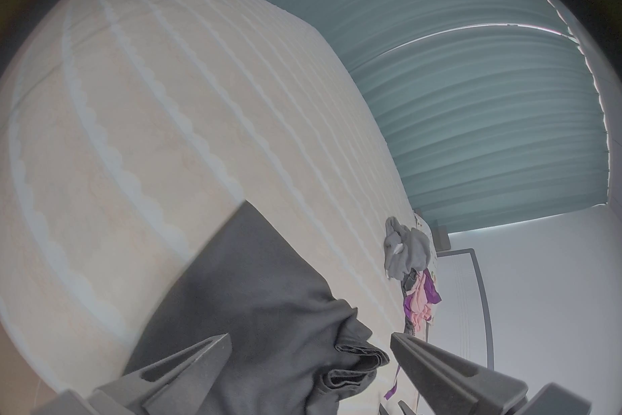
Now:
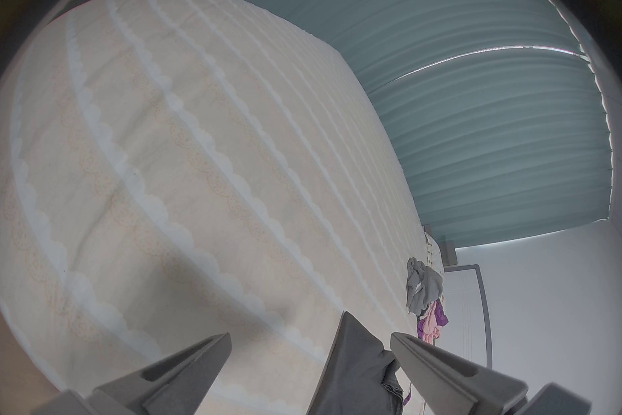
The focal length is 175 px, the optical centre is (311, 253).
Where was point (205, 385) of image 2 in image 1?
on the gripper
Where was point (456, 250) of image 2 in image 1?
[449, 235]
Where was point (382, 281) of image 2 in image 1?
[336, 211]
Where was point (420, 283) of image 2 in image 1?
[401, 244]
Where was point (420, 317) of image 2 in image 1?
[406, 291]
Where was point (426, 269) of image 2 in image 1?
[409, 230]
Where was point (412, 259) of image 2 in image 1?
[391, 218]
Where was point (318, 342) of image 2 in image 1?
[174, 220]
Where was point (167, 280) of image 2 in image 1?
moved
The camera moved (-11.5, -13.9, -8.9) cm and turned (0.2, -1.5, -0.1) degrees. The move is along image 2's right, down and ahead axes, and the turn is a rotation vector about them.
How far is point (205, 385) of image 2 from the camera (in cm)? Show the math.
Same point in image 1: it moves with the camera, so can't triangulate
Estimated depth ≈ 6.5 cm
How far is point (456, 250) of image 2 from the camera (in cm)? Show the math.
Same point in image 1: (449, 235)
Lens distortion: too large to triangulate
Estimated depth ≈ 153.1 cm
